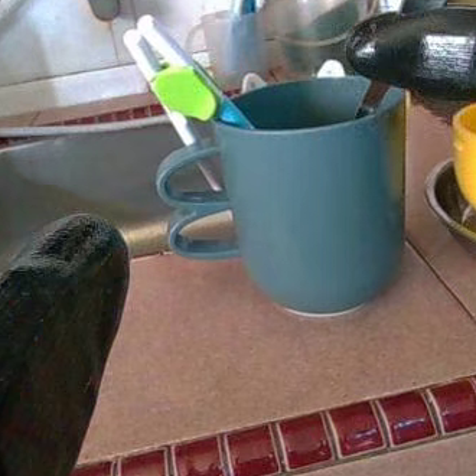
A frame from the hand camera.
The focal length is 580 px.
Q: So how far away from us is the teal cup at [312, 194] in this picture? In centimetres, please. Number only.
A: 23.0
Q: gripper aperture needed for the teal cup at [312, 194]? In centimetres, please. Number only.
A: 10.5
